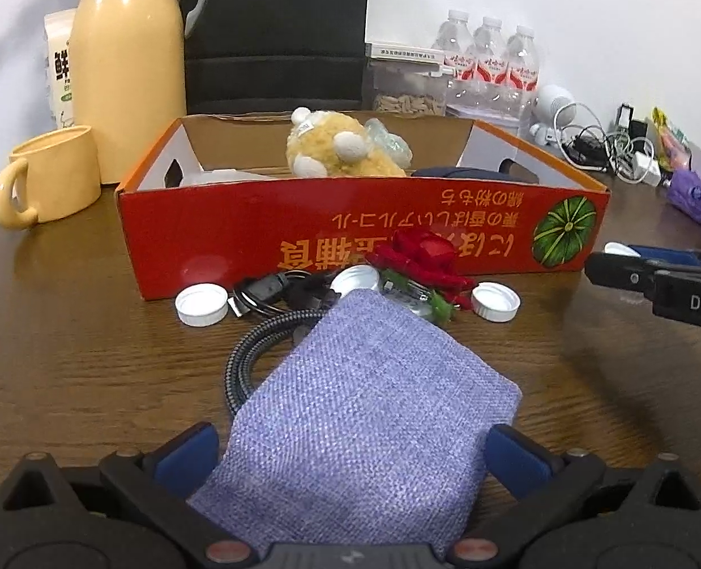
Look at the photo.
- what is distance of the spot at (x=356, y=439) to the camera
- The spot at (x=356, y=439) lies at roughly 5.5 in from the camera.
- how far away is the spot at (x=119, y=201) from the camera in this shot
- In this image, the depth of the spot at (x=119, y=201) is roughly 7.8 in.
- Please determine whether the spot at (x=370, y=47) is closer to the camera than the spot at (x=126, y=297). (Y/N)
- N
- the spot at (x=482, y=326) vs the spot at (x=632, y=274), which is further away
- Of the spot at (x=482, y=326) and the spot at (x=632, y=274), the one farther from the camera is the spot at (x=482, y=326).
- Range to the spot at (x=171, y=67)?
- The range from the camera to the spot at (x=171, y=67) is 15.7 in.
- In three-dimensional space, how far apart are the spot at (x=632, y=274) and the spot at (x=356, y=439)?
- Measured point to point, the spot at (x=632, y=274) and the spot at (x=356, y=439) are 6.2 in apart.
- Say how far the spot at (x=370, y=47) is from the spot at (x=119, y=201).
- The spot at (x=119, y=201) lies at a distance from the spot at (x=370, y=47) of about 16.4 in.
